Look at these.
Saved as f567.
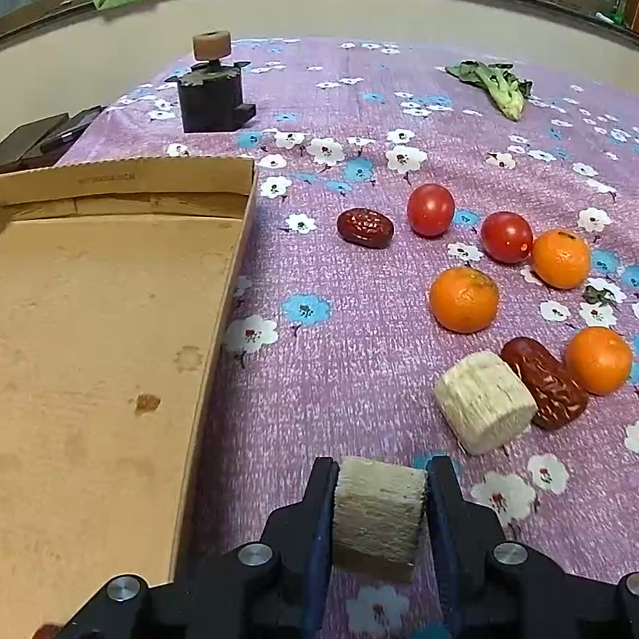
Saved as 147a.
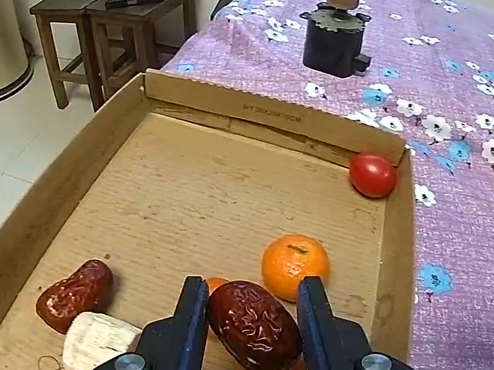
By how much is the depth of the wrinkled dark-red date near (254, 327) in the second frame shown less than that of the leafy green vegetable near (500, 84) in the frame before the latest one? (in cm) 32.8 centimetres
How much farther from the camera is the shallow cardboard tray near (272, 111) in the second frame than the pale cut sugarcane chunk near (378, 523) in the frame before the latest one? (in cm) 17.8 centimetres
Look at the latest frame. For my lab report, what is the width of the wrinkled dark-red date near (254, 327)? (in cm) 2.1 centimetres
